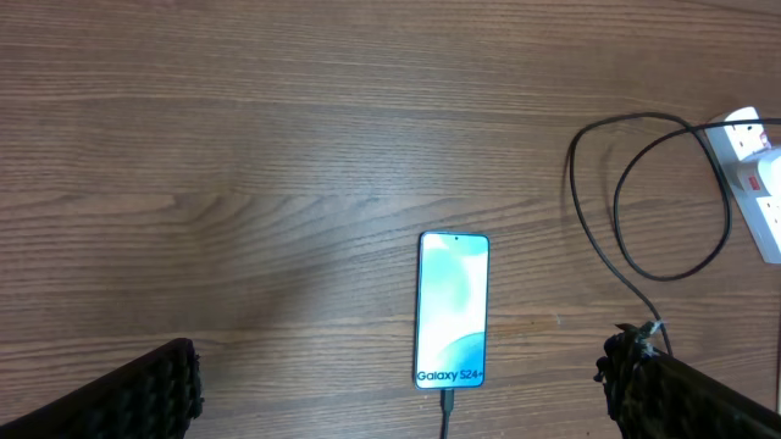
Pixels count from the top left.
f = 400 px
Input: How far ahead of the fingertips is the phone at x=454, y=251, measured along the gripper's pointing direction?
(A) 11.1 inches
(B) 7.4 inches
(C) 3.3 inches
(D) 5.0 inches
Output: A
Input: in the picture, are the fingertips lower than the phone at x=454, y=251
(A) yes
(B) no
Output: A
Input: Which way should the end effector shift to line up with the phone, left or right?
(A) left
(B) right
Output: B
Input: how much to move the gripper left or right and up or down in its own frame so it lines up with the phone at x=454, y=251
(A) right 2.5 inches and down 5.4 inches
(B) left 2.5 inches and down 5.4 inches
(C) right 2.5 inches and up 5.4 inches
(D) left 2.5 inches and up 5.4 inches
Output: A
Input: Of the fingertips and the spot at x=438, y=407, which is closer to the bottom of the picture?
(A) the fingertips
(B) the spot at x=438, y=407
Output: B
